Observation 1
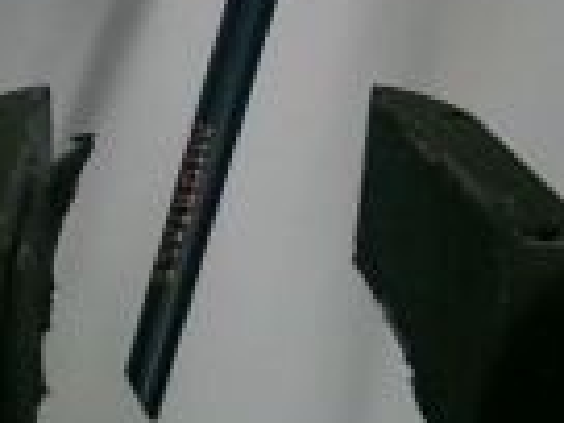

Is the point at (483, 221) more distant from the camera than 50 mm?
Yes.

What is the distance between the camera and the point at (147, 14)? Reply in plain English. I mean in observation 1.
It's about 236 mm away.

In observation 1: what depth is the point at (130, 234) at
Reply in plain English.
Close to 220 mm.

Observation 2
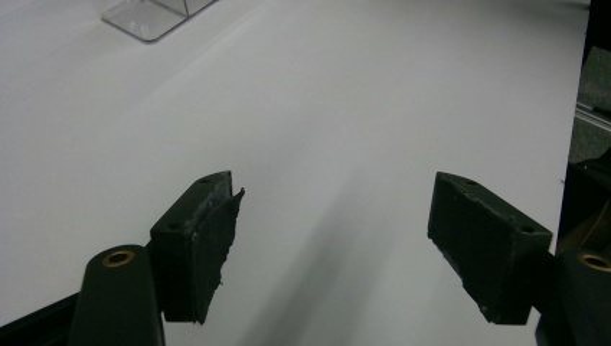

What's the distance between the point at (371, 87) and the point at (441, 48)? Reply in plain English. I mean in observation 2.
About 88 mm, straight-line.

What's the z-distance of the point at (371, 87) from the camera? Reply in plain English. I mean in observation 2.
239 mm from the camera.

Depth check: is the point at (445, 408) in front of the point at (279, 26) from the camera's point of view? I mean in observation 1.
Yes.

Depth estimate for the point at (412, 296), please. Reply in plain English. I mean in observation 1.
It's 96 mm away.

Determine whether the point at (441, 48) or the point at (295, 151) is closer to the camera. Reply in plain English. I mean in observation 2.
It's the point at (295, 151).

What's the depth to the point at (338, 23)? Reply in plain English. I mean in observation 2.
Roughly 276 mm.

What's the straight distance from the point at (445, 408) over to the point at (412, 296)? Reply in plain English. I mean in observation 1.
Approximately 12 mm.

